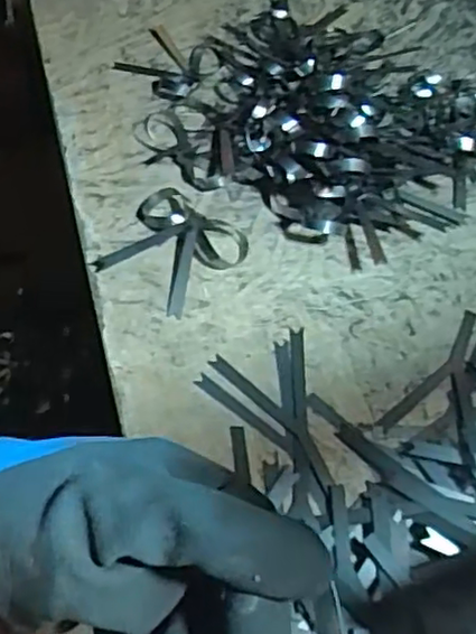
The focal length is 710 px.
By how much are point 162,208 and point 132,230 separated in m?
0.03

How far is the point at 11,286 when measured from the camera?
3.451 ft

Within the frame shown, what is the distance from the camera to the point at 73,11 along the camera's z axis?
2.120ft

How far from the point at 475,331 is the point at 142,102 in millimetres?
336

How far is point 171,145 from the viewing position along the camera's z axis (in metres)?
0.59

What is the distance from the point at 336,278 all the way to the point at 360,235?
4.6 cm

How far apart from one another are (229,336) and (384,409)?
0.389 ft

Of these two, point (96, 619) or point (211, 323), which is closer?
point (96, 619)

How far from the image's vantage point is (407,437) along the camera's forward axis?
0.49 metres

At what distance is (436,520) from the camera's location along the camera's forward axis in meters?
0.44

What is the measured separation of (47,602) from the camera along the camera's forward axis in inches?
9.40

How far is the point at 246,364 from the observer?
1.650 feet

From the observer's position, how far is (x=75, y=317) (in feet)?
3.55

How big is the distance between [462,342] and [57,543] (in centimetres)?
37.5

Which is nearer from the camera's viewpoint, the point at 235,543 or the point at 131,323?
the point at 235,543

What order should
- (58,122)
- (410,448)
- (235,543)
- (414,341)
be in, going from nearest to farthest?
(235,543), (410,448), (414,341), (58,122)

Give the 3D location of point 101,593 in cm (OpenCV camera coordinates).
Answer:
(-4.4, 8.8, 23.7)

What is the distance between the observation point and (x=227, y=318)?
517 mm

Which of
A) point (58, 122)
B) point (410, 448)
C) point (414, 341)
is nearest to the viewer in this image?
point (410, 448)

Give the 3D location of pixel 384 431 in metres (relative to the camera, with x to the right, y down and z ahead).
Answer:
(0.098, 0.076, 0.489)

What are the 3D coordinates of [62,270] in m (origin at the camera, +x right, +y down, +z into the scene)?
(-0.263, -0.070, 1.058)

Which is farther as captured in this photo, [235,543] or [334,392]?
[334,392]

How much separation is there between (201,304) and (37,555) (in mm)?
304
